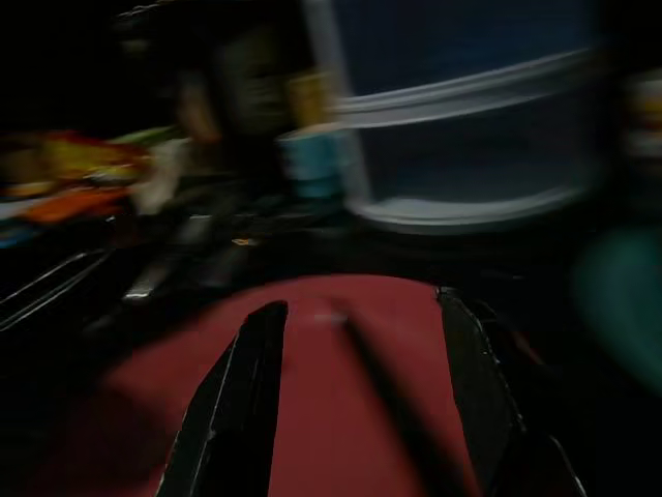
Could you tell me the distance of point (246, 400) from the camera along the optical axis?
2.85 inches

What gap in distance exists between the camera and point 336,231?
360 millimetres

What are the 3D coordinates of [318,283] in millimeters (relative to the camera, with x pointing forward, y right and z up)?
(269, -10, -29)

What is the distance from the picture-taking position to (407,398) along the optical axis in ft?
0.551

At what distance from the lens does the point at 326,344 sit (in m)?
0.216

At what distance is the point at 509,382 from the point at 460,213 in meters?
0.250

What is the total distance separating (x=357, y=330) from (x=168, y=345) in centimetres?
11.2

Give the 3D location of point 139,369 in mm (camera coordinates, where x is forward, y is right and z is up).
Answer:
(226, -106, -72)

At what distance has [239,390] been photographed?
74 millimetres

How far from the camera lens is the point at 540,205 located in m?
0.310

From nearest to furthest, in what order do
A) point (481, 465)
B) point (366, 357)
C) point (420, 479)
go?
1. point (481, 465)
2. point (420, 479)
3. point (366, 357)

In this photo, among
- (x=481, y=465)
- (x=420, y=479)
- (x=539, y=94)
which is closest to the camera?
(x=481, y=465)

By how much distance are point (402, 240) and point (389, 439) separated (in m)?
0.186

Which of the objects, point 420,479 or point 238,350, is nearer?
point 238,350

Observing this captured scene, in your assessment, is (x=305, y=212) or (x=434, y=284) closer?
(x=434, y=284)

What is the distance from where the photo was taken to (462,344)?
9.2 cm

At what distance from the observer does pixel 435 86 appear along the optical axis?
30.1 cm

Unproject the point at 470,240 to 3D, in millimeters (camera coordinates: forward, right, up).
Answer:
(295, 97, -2)

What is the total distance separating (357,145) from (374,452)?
10.53 inches

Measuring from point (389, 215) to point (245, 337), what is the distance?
258 mm

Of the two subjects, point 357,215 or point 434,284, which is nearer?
point 434,284

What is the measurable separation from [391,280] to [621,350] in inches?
4.72

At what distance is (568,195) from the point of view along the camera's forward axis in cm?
31.9
